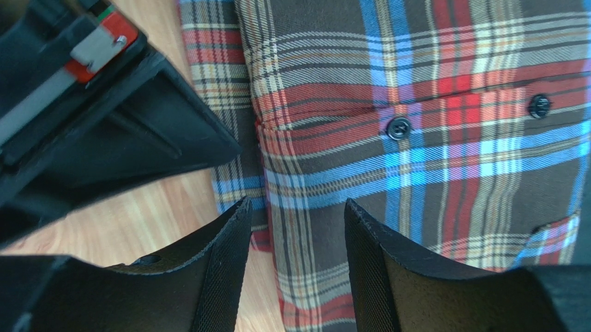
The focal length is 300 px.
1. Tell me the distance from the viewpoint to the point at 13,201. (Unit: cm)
9 centimetres
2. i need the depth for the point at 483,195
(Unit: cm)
19 centimetres
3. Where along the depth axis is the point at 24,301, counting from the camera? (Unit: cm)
3 centimetres
